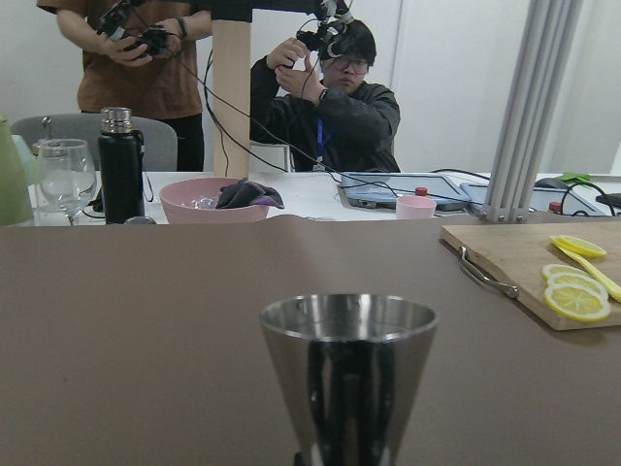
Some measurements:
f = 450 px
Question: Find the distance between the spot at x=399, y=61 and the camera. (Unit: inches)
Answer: Approximately 102 in.

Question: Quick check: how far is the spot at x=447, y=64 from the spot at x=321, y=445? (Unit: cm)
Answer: Approximately 284 cm.

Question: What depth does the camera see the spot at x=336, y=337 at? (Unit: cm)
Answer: Approximately 20 cm.

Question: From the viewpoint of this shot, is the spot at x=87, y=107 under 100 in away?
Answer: Yes.

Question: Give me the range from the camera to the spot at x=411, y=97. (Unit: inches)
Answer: Approximately 106 in.

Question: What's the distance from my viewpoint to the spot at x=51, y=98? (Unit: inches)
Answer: Approximately 88 in.

